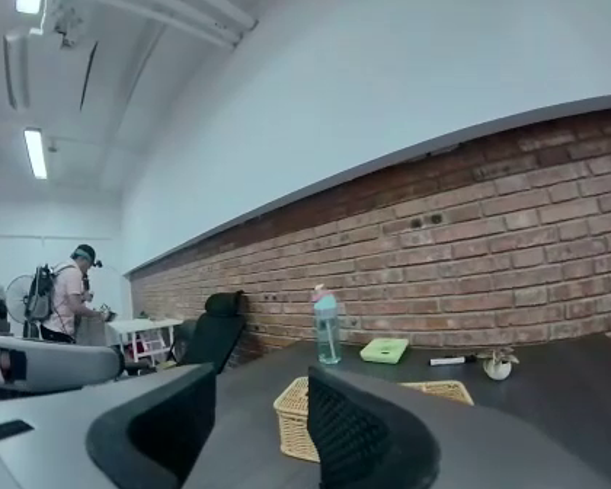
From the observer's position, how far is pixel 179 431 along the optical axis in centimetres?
5.4

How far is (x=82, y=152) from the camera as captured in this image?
2.143m

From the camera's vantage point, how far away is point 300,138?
36.84 inches

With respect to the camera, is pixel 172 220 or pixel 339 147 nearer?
pixel 339 147

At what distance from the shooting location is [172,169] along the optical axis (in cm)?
180.4

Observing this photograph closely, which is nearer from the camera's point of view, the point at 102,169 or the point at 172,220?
the point at 172,220

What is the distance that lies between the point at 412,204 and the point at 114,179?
178.97 inches

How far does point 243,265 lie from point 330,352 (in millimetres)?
817

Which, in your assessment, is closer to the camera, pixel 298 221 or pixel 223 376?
pixel 223 376

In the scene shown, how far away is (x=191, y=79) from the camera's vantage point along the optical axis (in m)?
1.741

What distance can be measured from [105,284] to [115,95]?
3052mm

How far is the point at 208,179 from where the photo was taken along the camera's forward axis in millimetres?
1381

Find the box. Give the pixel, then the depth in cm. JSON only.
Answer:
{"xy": [294, 418], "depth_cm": 28.7}

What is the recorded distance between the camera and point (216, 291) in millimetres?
1501

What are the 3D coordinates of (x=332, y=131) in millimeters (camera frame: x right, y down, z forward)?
(116, -450, 845)

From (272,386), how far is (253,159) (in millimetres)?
1046

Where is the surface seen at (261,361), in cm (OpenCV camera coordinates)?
(-16.0, 44.9, 75.7)

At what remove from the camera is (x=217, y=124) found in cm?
136.4
